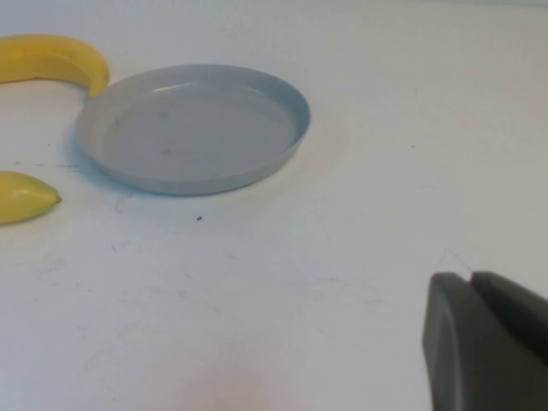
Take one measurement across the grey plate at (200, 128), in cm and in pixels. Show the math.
Actual size ≈ 19.0 cm
Opposite edges: (77, 129), (306, 129)
Apparent size = 306 - 77 = 229 px
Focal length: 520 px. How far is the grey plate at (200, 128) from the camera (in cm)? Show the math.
Depth = focal length × actual size / apparent size = 520 × 19.0 / 229 = 43.1 cm
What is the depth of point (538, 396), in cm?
6.8
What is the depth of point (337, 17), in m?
0.690
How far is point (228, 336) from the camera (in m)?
0.294
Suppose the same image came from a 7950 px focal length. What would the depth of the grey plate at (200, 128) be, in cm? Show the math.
Depth = focal length × actual size / apparent size = 7950 × 19.0 / 229 = 659.6 cm
